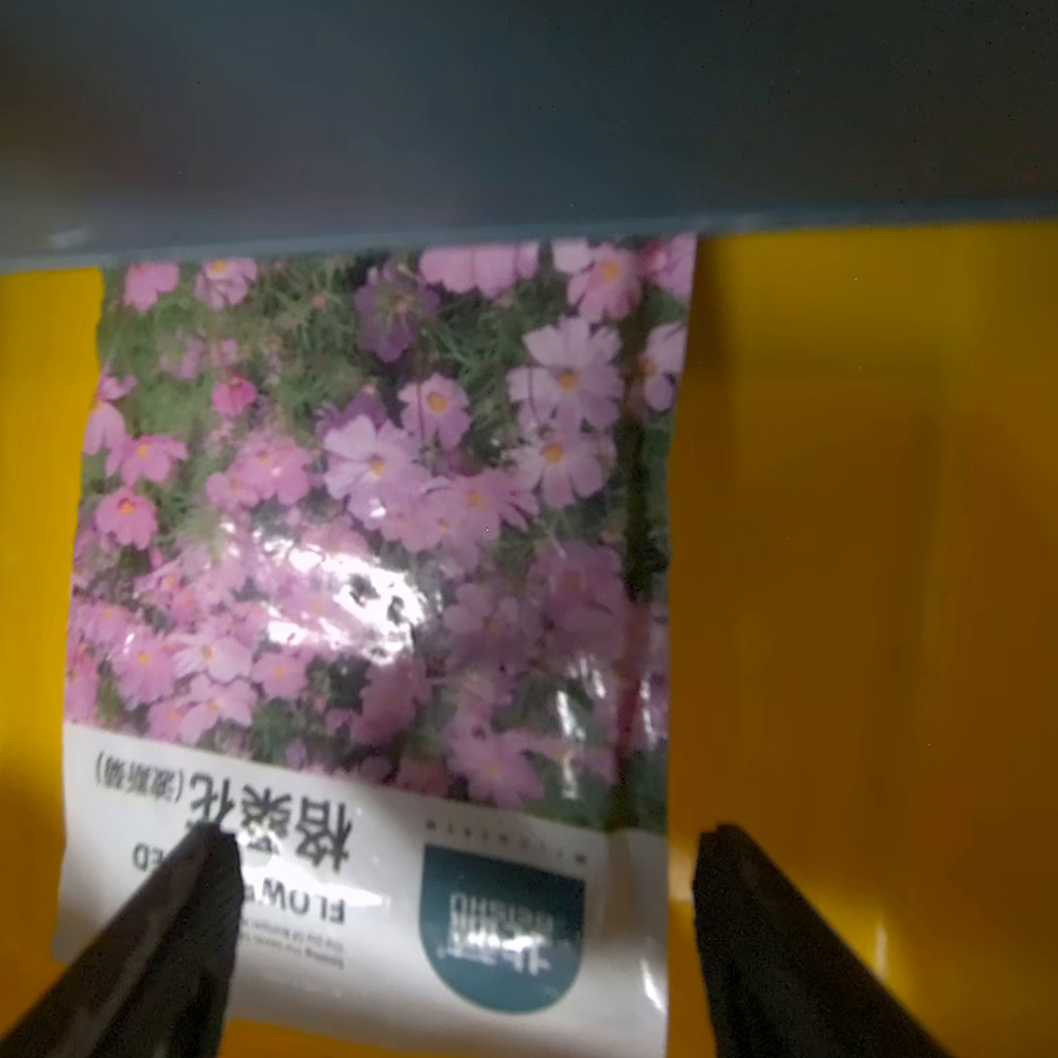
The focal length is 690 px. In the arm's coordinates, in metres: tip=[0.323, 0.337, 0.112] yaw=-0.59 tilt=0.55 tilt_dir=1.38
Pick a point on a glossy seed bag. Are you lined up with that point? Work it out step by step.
Glossy seed bag: pixel (368, 673)
Where the gripper would land: (475, 812)
Error right in the picture ~ -0.018 m
Error up in the picture ~ 0.020 m
Picture right, in the arm's axes = (cos(yaw), sin(yaw)) = (cos(-0.59), sin(-0.59)) = (0.831, -0.556)
Picture up, in the arm's axes = (-sin(yaw), cos(yaw)) = (0.556, 0.831)
Move = error right * picture right + error up * picture up = -0.018 * (0.831, -0.556) + 0.020 * (0.556, 0.831) = (-0.004, 0.027) m
Target = tip + move = (0.323, 0.337) + (-0.004, 0.027) = (0.319, 0.364) m
Distance to move = sqrt((-0.004)**2 + 0.027**2) = 0.027 m
Lined up (within 0.02 m)? 0.027 >= 0.02, so no
